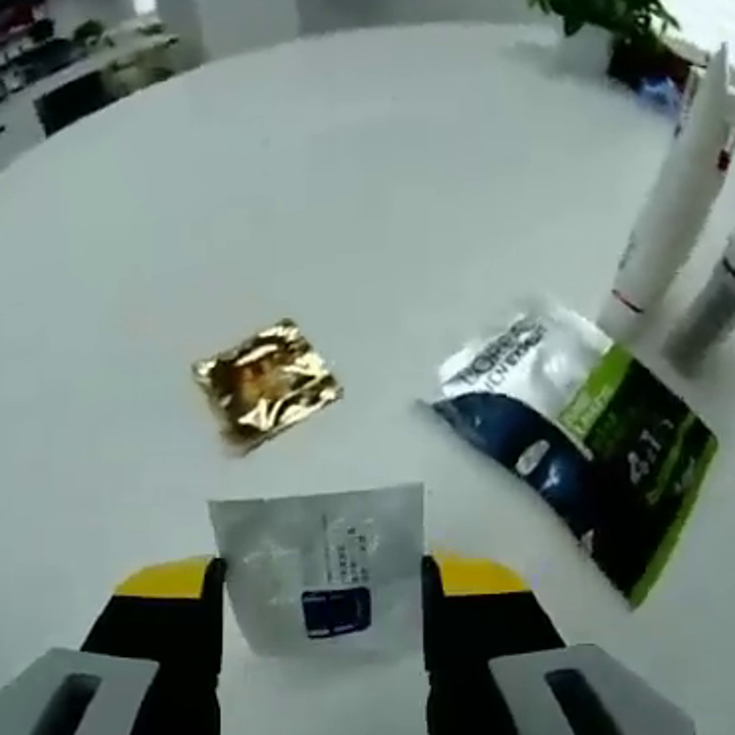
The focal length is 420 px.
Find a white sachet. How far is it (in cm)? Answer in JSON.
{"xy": [322, 567], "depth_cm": 12.3}
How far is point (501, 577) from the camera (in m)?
0.085
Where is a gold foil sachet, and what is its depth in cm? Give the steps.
Pixel: (267, 382)
Opposite edges: (216, 410), (317, 354)
Apparent size = √((317 - 216)² + (410 - 354)²) = 115 px
Physical size ≈ 6.2 cm
Distance = focal length × physical size / apparent size = 420 × 6.2 / 115 = 22.6 cm
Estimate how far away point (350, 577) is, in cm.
12.3
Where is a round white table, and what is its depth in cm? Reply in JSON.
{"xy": [229, 209], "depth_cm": 32.5}
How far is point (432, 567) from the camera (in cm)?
9.5
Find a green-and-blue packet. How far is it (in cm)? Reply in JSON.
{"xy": [583, 438], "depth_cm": 17.6}
